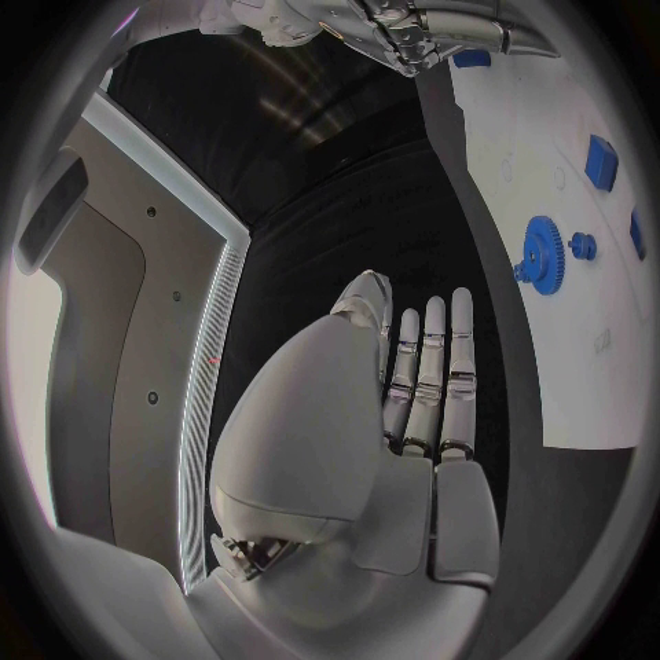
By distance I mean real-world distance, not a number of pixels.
Estimate the distance that separates point 455,267 and point 378,233.
about 38.4 cm

point 182,255 or point 455,267 nearer to camera
point 455,267

Point 378,233 and point 195,150: which one is nearer to the camera?
point 378,233

What's the depth of point 191,356 in this frame?
about 119.5 cm

